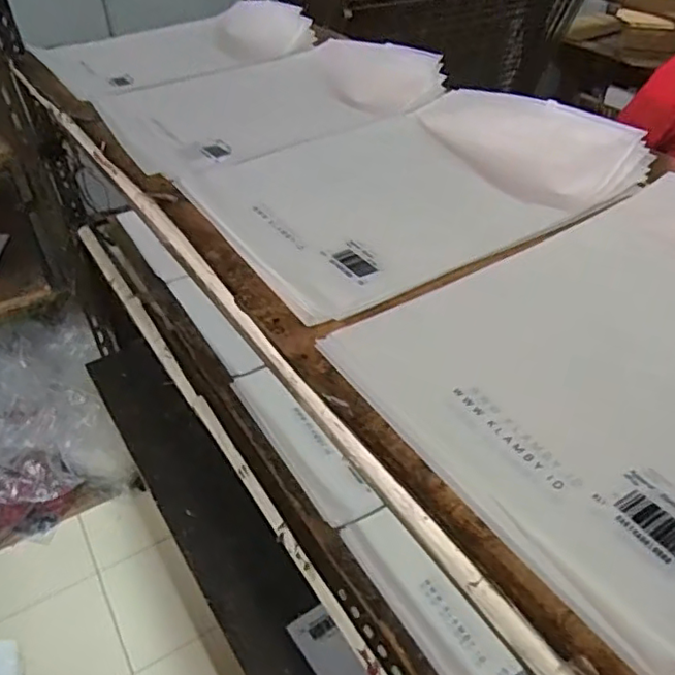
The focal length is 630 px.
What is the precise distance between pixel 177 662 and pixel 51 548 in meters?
0.48

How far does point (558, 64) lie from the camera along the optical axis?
7.465 feet

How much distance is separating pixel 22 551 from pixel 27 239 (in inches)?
31.76

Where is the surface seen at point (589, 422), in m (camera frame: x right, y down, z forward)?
(0.168, 0.057, 0.420)

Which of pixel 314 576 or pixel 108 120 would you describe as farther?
pixel 108 120

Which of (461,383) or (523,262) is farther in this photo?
(523,262)

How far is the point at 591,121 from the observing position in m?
0.65

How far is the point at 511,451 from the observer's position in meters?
0.41

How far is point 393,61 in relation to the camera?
86.2 centimetres

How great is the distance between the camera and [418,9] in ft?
5.66

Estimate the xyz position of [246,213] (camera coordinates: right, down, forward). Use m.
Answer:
(-0.092, -0.126, 0.639)

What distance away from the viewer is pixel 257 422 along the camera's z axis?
869mm

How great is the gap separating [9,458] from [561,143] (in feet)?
5.17

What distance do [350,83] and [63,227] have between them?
2.546 ft

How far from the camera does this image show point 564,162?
25.75 inches

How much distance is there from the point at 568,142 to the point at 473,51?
1438mm

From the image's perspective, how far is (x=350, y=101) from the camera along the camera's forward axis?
833 millimetres

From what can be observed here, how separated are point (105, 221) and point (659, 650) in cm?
128.8

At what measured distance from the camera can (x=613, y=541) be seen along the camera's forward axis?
1.164 ft

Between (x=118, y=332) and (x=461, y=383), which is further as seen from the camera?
(x=118, y=332)

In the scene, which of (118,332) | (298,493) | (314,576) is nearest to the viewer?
(314,576)

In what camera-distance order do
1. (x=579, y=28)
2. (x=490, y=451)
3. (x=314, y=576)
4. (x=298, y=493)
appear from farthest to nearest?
1. (x=579, y=28)
2. (x=298, y=493)
3. (x=314, y=576)
4. (x=490, y=451)

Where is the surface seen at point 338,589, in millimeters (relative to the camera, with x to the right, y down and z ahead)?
(1, 278, 696)
